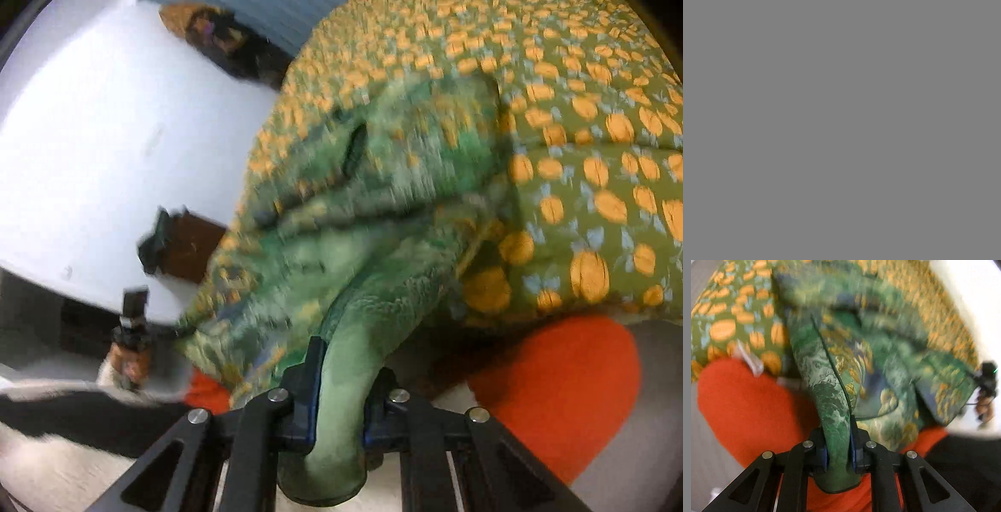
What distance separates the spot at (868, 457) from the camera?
The camera is 6.7 centimetres from the spot at (868, 457).

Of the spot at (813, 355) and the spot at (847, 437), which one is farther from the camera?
Probably the spot at (813, 355).

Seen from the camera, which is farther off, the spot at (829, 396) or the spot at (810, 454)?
The spot at (829, 396), I'd say.

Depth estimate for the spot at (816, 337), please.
11.6 centimetres or so.

